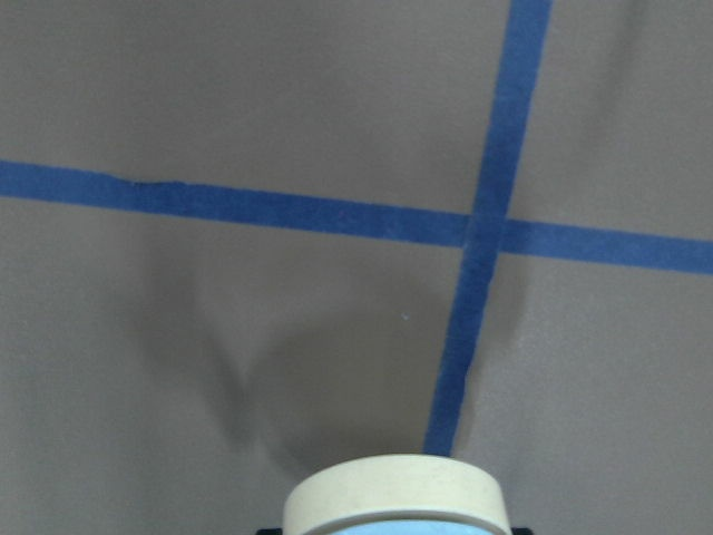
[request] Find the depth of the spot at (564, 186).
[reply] Estimated at 14.1 centimeters.
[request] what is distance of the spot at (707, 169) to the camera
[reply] Its depth is about 13.7 centimeters.
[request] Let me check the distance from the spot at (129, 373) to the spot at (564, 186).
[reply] roughly 14.3 centimeters
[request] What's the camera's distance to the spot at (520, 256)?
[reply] Approximately 15.0 centimeters.
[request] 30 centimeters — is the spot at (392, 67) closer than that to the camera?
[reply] Yes.
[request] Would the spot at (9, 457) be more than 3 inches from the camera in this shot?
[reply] Yes.
